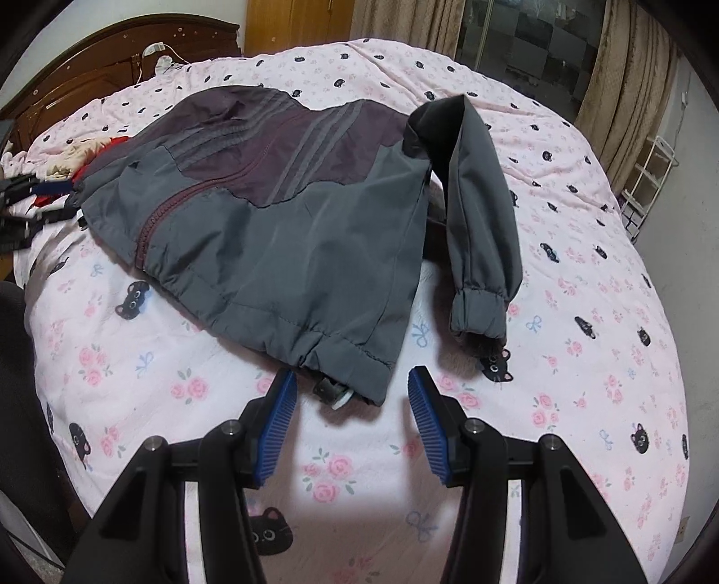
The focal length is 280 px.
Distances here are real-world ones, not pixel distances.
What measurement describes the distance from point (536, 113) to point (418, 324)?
814 mm

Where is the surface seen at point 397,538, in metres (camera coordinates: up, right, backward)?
(-0.109, 0.022, -0.093)

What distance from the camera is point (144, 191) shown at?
0.550ft

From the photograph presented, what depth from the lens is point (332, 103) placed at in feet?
1.982

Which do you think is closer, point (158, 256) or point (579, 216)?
point (158, 256)

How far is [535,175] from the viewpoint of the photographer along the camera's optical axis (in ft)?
1.499

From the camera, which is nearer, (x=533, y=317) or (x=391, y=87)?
(x=533, y=317)

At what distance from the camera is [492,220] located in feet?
0.442

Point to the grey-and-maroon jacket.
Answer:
(288, 210)

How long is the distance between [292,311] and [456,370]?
0.336 feet

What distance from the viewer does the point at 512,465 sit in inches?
2.29

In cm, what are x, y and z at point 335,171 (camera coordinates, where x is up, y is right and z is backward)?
(11.4, -1.4, -22.3)

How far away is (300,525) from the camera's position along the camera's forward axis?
0.094 metres

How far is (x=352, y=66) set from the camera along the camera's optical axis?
0.584 m

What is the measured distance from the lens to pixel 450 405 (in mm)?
86

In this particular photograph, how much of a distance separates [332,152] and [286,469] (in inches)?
10.01

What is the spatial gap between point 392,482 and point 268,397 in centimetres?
7.2

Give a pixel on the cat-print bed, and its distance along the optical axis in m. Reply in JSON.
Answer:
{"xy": [584, 360], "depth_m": 0.168}

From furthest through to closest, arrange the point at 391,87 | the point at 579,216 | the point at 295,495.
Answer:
the point at 391,87, the point at 579,216, the point at 295,495
